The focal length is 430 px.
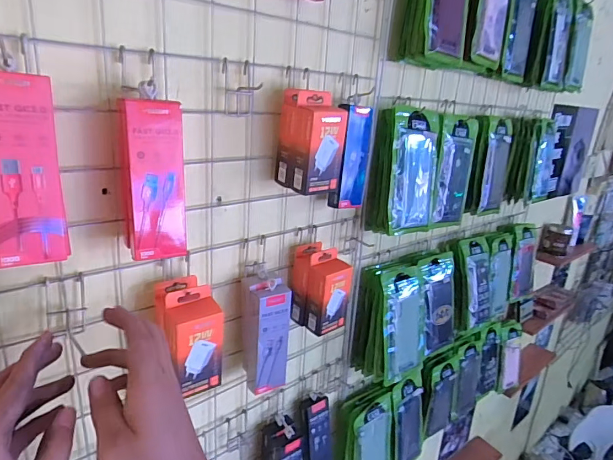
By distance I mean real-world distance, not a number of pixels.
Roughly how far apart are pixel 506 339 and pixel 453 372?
32.8 centimetres

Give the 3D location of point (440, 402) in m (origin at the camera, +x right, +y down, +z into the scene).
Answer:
(0.336, 0.432, 1.058)

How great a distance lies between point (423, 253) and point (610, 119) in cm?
107.7

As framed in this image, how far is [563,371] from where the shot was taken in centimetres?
200.0

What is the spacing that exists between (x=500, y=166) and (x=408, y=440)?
645 mm

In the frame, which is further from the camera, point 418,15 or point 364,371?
point 364,371

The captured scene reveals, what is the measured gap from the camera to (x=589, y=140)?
1386 mm

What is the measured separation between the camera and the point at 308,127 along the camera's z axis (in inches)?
20.29

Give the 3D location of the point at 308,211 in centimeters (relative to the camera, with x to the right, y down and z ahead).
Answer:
(0.4, -2.9, 66.5)

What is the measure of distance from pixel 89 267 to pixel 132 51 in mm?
234

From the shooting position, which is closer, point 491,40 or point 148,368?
point 148,368

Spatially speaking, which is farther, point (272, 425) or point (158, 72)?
point (272, 425)

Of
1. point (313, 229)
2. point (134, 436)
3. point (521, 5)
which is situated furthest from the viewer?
point (521, 5)

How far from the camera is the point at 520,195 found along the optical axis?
41.40 inches

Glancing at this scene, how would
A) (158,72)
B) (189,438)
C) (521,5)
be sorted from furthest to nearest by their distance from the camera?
(521,5), (158,72), (189,438)

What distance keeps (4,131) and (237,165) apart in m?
0.266

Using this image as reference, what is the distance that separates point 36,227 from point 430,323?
2.366 ft

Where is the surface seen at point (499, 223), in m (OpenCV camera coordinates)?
(0.532, -0.018, 1.155)

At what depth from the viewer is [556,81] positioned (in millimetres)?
925

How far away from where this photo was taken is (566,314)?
187.2cm

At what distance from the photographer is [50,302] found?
1.481ft

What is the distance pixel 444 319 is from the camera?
2.905 ft

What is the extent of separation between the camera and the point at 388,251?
0.833m
